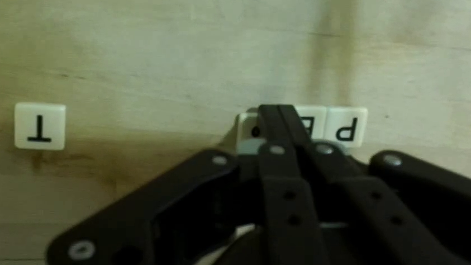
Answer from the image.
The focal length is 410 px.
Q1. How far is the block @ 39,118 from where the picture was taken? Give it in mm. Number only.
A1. 159

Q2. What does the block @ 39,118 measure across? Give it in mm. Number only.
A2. 19

